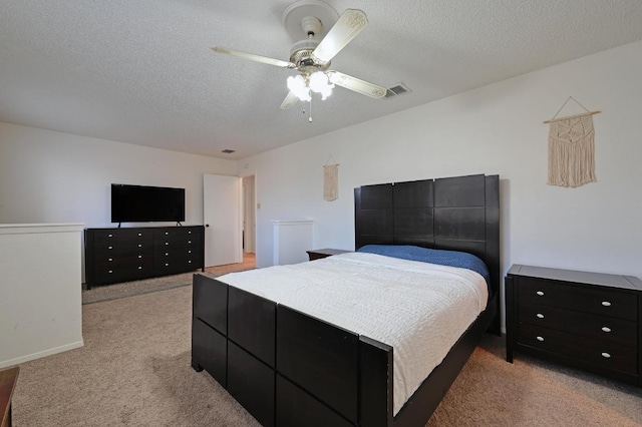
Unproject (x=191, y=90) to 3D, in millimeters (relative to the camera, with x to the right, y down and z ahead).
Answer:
(-1362, -1289, 2723)

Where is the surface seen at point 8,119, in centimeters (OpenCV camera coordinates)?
(-426, -128, 354)

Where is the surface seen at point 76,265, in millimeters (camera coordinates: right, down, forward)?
(-2213, 468, 2352)

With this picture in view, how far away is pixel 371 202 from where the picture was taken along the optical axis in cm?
346

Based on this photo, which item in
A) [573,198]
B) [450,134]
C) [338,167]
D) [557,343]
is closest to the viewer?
[557,343]

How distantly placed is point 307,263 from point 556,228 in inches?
90.5

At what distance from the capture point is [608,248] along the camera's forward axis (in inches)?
82.8

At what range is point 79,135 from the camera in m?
4.24

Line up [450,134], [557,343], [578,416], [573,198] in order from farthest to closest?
[450,134], [573,198], [557,343], [578,416]

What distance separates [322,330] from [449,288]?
1064 mm

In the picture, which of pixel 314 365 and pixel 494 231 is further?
pixel 494 231

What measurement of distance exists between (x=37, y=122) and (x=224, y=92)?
122 inches

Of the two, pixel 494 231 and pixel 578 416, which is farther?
pixel 494 231

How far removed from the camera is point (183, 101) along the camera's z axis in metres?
2.98

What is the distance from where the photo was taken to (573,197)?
2250 millimetres

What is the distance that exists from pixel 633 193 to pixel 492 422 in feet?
6.77

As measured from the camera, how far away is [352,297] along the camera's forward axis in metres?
1.54

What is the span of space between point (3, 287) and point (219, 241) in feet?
12.5

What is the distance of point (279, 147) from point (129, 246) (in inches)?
123

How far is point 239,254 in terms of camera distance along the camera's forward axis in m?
6.16

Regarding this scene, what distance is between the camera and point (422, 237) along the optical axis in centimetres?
300

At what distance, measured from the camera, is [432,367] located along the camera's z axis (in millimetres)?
1243

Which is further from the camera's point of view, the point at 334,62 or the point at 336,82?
the point at 334,62
